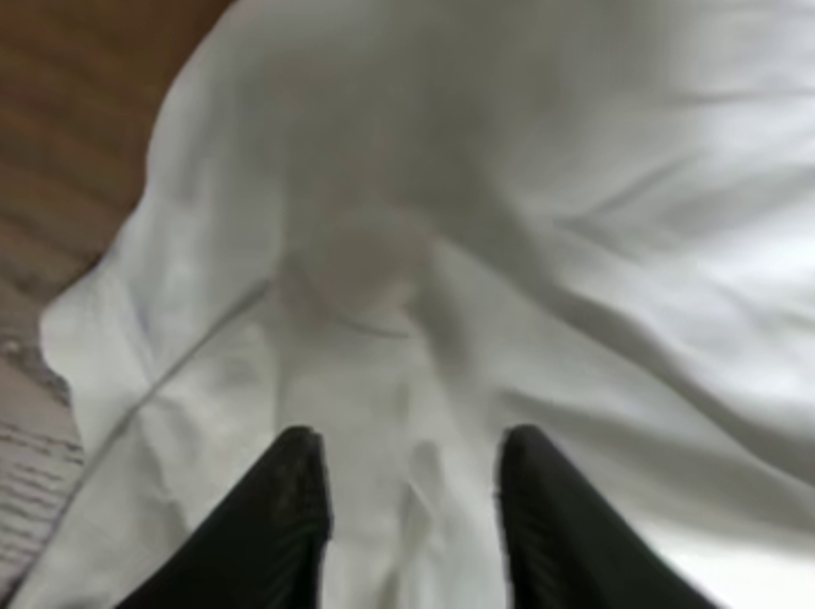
Q: Could you tell me how far to the left or right the white fabric seen at x=642, y=156 is from the fingers (centimetres)? Count right as positive.
A: 5.1
Q: would 20 cm of forward travel leave the gripper short of the white fabric seen at x=642, y=156
A: Nope.
Q: How far vertically does the white fabric seen at x=642, y=156 sit from the gripper's forward line, in the gripper's own frame (centimetres)? Count up as positive.
A: 1.0
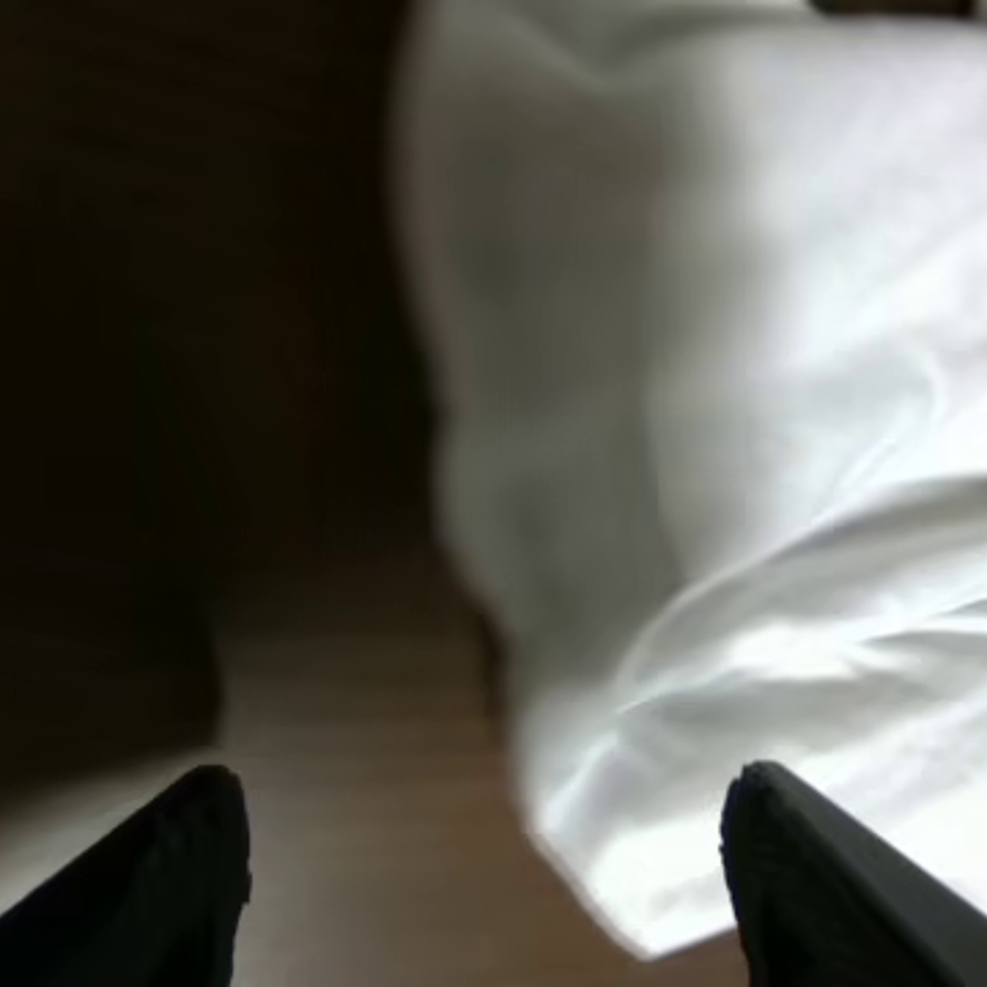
Q: Could you tell me how far to the left or right the white cloth seen at x=886, y=286 is from the fingers (centimetres)? Positive means right.
A: 6.1
Q: would 10 cm of forward travel leave the gripper short of the white cloth seen at x=886, y=286
A: Nope.
Q: How far vertically does the white cloth seen at x=886, y=286 sit from the gripper's forward line, in the gripper's own frame (centimetres)? Count up as positive.
A: 4.1
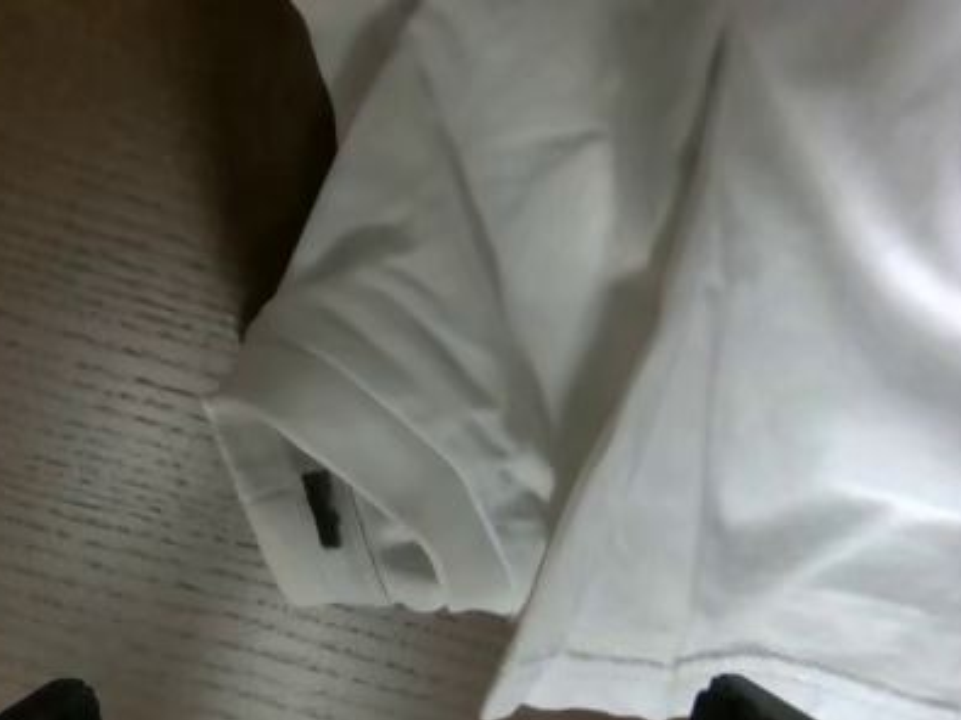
Q: Could you tell me how far to the left or right the white cloth seen at x=716, y=319 is from the fingers (centimetres)? Positive means right.
A: 6.7
Q: How far vertically does the white cloth seen at x=716, y=319 sit from the gripper's forward line, in the gripper's own frame (centimetres)? Use signs: + is up.
A: 2.2
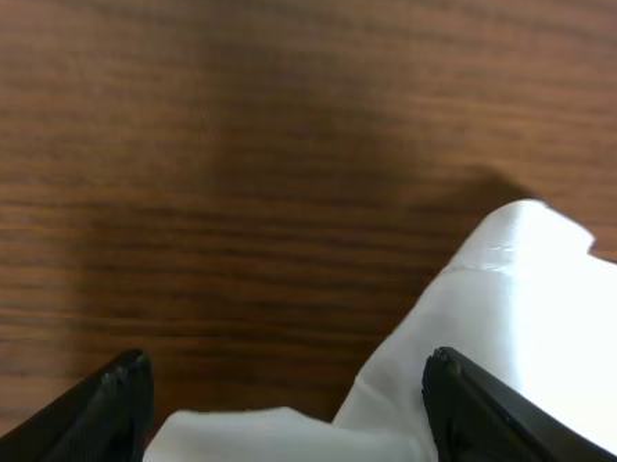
Q: Could you tell me how far to the left or right the white fabric seen at x=599, y=335 is from the fingers (centimetres)? Use signs: + is right.
A: 8.8
